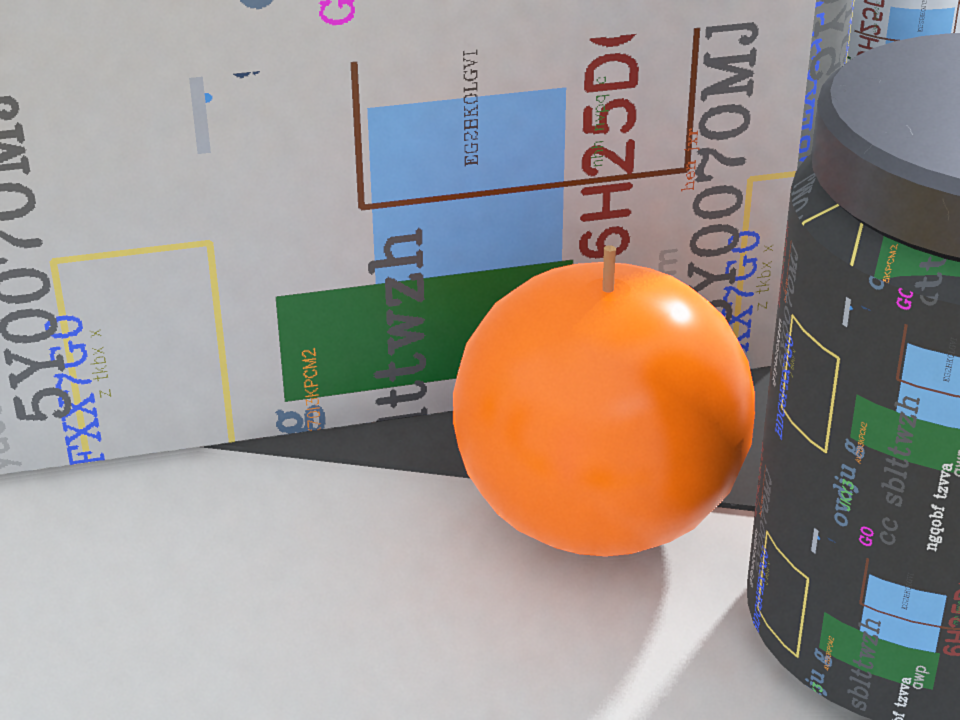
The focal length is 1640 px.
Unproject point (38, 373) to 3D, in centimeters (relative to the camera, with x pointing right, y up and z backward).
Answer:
(-10.4, -0.3, -38.8)

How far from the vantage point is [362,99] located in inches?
14.52

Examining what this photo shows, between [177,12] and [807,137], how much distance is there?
23.0cm

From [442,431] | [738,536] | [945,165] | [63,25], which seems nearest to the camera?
[945,165]

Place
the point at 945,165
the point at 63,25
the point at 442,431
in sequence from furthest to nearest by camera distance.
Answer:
the point at 442,431 → the point at 63,25 → the point at 945,165

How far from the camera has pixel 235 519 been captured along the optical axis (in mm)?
390

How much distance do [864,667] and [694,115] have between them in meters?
0.140

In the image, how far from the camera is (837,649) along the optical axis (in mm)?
321

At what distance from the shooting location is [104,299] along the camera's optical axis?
381 millimetres

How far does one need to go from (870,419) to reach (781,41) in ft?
0.418

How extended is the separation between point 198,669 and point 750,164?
7.01 inches

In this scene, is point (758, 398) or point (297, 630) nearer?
point (297, 630)

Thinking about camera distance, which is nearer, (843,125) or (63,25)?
(843,125)

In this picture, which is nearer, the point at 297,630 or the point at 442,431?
the point at 297,630

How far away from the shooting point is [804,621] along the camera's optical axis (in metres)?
0.326

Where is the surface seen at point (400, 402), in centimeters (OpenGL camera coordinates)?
(-2.0, -1.1, -41.7)

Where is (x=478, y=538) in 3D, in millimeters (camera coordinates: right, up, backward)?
(0, -42, -383)

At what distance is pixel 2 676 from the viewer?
1.138 ft

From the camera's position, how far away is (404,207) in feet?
1.268

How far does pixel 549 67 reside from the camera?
0.375m

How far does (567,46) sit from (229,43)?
7.6 cm

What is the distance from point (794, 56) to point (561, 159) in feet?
0.198

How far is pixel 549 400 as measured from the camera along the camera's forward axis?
0.339 meters
